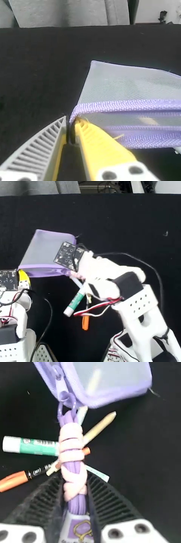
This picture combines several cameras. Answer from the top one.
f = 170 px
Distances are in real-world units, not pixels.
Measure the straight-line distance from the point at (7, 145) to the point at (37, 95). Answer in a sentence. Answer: Between the point at (7, 145) and the point at (37, 95), the distance is 101 millimeters.
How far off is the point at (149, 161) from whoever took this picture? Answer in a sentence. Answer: The distance from the camera to the point at (149, 161) is 216 millimeters.
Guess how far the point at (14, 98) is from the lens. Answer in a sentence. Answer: From the lens, the point at (14, 98) is about 333 millimeters away.
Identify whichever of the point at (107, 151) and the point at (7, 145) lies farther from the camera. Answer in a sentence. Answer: Between the point at (107, 151) and the point at (7, 145), the object deeper in the scene is the point at (7, 145).
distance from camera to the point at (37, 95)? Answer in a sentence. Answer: From where the picture was taken, the point at (37, 95) is about 328 millimeters away.
